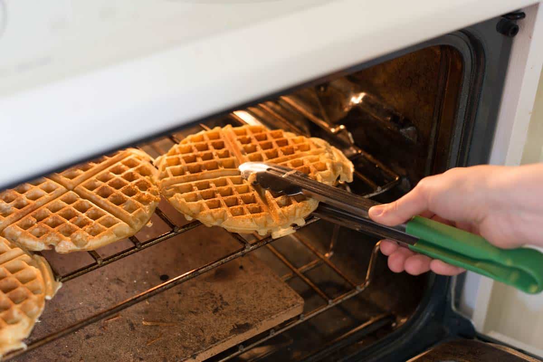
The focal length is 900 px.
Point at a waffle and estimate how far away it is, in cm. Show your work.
Location: (232, 195)
Edge pixels: (159, 180), (351, 173)
Apparent size = √((351 - 159)² + (180 - 173)²) = 192 px
Physical size ≈ 18.5 cm
Depth = focal length · physical size / apparent size = 900 · 18.5 / 192 = 86.7 cm
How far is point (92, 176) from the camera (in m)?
0.874
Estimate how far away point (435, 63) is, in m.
0.795
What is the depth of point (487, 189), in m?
0.669
